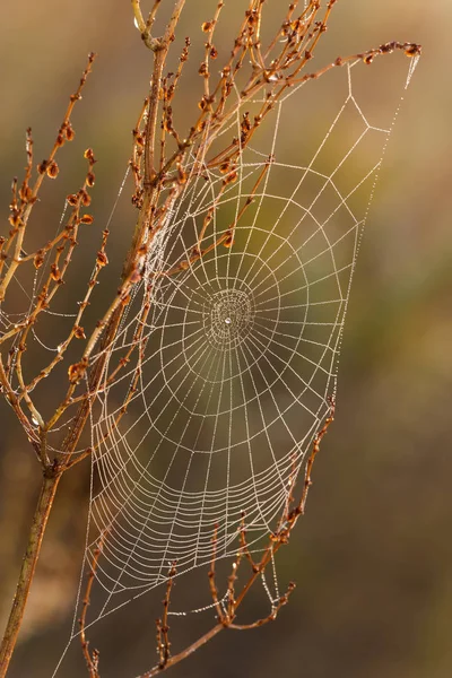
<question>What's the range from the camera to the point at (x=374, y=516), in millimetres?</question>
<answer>Around 435 mm</answer>
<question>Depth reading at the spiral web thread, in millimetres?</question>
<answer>Around 443 mm</answer>
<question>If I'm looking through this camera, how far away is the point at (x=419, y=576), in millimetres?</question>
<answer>Around 434 mm</answer>
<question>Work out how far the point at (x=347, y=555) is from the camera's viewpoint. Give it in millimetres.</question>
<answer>Around 437 mm</answer>
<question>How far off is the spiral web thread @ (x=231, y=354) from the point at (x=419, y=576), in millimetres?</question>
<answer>Around 119 mm</answer>
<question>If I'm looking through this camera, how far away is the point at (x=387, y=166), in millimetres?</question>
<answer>Around 429 mm</answer>
